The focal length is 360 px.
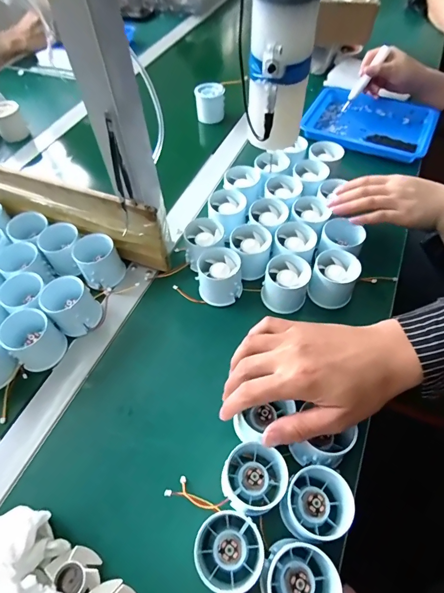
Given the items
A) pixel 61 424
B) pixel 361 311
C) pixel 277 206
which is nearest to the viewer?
pixel 61 424

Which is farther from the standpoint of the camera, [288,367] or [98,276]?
[98,276]

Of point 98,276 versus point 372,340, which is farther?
point 98,276

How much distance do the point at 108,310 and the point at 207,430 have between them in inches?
7.75

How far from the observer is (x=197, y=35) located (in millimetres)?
1171

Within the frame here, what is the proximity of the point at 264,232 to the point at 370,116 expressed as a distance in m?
0.434

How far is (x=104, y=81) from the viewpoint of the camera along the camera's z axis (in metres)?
0.304

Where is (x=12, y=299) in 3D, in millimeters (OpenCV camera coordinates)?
(-254, 3, 432)

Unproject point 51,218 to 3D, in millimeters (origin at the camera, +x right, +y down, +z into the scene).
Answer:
(-236, -107, 491)

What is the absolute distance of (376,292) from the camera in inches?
17.38

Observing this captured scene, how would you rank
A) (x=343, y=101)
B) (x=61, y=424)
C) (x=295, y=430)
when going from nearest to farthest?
1. (x=295, y=430)
2. (x=61, y=424)
3. (x=343, y=101)

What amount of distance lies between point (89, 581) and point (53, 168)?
0.748m

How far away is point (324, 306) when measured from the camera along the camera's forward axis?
43.8 cm

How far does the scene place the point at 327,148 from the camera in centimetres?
56.3

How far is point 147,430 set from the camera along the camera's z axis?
36.9cm

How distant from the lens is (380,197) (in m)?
0.431

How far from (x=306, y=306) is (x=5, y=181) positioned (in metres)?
0.427

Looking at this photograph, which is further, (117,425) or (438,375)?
(117,425)

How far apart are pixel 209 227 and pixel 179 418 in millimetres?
244

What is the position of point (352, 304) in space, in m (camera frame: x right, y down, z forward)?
(0.160, 0.009, 0.436)

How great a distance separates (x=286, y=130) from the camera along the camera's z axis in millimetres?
357

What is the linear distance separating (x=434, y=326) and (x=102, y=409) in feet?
1.071

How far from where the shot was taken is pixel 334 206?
0.453m
